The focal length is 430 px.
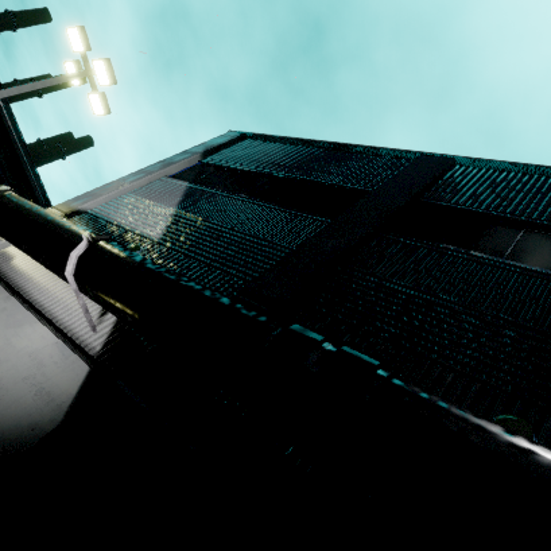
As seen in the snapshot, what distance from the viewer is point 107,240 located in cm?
725

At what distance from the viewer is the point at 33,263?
10.2 meters

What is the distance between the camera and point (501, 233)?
29.2 ft

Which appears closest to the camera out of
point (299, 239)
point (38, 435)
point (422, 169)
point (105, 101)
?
point (38, 435)

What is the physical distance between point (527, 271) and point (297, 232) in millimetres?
4478

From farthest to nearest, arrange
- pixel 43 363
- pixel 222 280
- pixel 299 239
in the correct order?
pixel 299 239 → pixel 222 280 → pixel 43 363

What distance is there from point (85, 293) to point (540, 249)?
8196 mm

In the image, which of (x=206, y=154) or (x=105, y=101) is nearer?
(x=105, y=101)

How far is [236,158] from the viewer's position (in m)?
14.6

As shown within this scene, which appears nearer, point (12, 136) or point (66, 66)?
point (66, 66)

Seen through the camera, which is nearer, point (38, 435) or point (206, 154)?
point (38, 435)

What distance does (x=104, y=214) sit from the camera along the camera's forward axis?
39.5 feet

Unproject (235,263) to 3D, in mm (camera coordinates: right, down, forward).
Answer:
(-868, -297, 9009)

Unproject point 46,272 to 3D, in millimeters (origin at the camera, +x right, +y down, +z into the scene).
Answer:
(-5275, -101, 9704)

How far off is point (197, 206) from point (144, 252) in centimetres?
239

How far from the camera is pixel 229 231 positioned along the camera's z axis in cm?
1023

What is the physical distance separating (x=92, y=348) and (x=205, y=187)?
21.9 feet

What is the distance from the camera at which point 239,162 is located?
14204mm

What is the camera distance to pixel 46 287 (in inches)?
361

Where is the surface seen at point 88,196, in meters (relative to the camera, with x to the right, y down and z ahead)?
(-5.80, -2.50, 12.87)

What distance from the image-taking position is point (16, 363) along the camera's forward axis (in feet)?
24.0

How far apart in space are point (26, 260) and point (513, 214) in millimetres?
11207

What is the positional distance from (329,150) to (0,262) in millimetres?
10075
